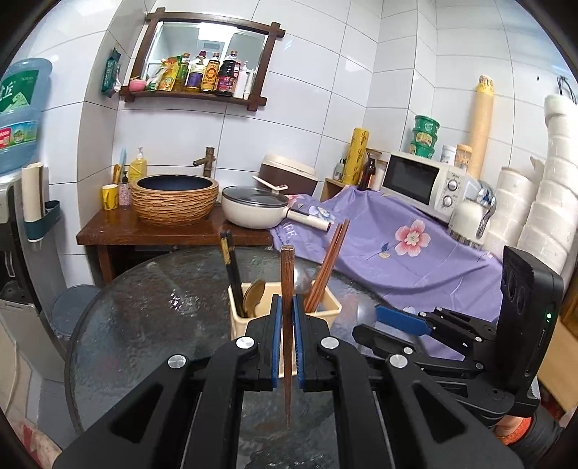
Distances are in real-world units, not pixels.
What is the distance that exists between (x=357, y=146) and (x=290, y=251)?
1271 millimetres

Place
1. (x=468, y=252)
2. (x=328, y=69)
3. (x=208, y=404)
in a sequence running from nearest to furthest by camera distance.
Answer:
(x=208, y=404)
(x=468, y=252)
(x=328, y=69)

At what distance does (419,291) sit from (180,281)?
0.77 meters

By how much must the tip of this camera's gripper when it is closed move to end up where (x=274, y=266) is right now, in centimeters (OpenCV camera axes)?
(-4.3, 3.5, 54.5)

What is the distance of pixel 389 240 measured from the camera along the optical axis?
902 mm

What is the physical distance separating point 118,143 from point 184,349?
108.6cm

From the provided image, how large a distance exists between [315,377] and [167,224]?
0.83 meters

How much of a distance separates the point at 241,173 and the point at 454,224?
3.518 feet

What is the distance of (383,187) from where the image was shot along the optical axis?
3.587 feet

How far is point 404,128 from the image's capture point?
3.330ft

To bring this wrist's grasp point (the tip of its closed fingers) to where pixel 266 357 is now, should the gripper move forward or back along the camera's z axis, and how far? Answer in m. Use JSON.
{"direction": "back", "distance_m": 0.056}

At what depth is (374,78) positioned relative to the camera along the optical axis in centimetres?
114.2

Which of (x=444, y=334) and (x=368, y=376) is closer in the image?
(x=368, y=376)

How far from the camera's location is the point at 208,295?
1.597ft

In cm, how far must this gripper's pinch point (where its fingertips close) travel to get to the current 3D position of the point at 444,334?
14.9

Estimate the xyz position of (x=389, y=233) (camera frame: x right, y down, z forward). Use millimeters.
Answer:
(450, -41, 916)

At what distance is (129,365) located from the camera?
259 mm

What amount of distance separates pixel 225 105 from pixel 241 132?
18.0 centimetres

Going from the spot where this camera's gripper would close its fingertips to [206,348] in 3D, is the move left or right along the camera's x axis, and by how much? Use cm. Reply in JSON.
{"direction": "left", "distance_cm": 14.9}

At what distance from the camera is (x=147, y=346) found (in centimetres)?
30.9

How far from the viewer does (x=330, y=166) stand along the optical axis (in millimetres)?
1373

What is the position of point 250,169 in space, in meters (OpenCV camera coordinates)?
(-0.215, -0.412, 1.185)

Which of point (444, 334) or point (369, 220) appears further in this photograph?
point (369, 220)

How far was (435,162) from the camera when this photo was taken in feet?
2.59

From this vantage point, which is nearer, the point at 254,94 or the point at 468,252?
the point at 468,252

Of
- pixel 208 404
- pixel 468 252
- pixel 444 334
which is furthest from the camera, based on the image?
pixel 468 252

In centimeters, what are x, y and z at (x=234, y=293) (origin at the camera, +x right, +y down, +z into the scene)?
(-7.0, 6.5, 27.6)
